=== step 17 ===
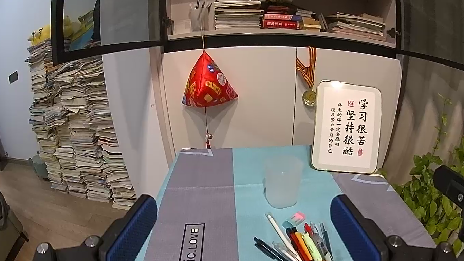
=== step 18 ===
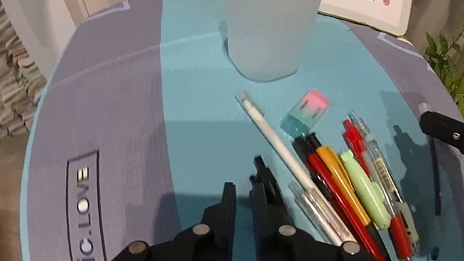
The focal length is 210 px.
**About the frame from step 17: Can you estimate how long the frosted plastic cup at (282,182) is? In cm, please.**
approximately 11.2 cm

